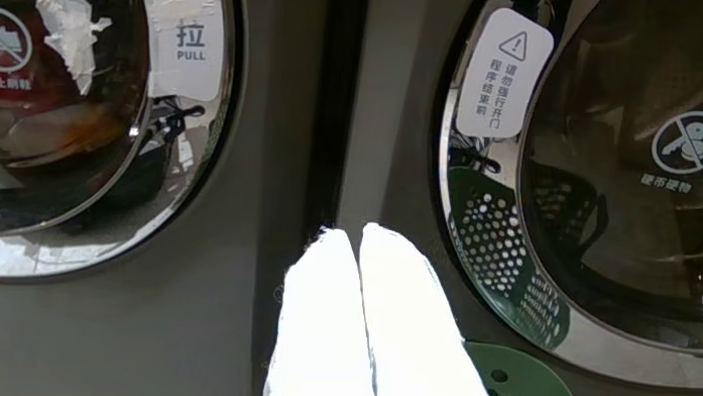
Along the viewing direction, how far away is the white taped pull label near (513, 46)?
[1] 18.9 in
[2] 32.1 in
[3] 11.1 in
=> [1]
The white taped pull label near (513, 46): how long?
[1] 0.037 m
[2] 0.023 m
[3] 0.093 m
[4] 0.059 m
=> [3]
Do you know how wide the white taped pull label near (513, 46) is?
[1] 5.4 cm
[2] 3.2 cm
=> [1]
